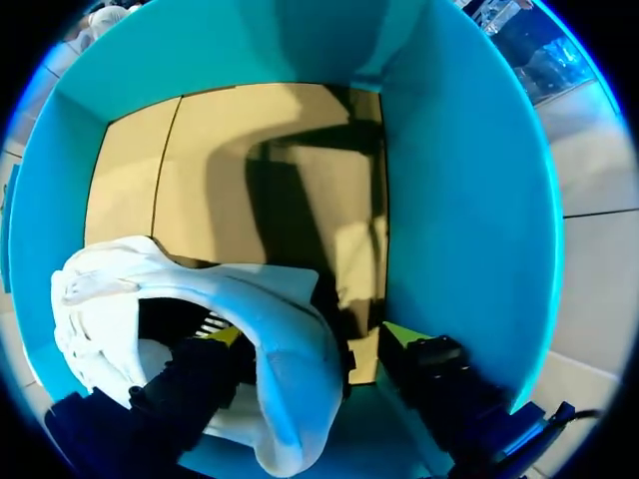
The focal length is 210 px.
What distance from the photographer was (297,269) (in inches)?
6.11

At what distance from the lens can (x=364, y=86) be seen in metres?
0.164

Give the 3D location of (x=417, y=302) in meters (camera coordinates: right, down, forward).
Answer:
(0.061, 0.036, 0.116)

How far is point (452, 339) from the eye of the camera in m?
0.077

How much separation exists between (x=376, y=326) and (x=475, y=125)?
0.522 ft

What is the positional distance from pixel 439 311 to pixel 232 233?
0.152 m

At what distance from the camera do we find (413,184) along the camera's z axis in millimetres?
126

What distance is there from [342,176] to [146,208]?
186 millimetres

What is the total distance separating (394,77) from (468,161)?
12.3cm

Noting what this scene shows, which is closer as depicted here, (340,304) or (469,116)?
(469,116)

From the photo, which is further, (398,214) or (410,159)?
(398,214)

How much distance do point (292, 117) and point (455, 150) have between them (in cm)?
14.0

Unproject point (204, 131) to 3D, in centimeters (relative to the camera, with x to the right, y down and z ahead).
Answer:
(-10.7, -10.7, 15.7)

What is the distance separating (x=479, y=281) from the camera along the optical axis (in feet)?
0.223

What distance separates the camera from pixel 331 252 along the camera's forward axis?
16.2 centimetres

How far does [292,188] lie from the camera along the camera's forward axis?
0.529 ft

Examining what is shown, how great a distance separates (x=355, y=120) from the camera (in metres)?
0.168

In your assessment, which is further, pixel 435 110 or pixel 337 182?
pixel 337 182

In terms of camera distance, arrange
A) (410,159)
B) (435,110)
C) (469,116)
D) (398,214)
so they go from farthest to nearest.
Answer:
(398,214) > (410,159) > (435,110) > (469,116)

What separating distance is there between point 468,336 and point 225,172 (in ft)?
0.644

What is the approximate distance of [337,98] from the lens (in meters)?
0.167

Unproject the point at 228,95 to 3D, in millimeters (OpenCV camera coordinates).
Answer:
(-90, -151, 160)

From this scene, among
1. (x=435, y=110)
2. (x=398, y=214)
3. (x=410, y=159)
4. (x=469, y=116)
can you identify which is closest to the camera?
(x=469, y=116)
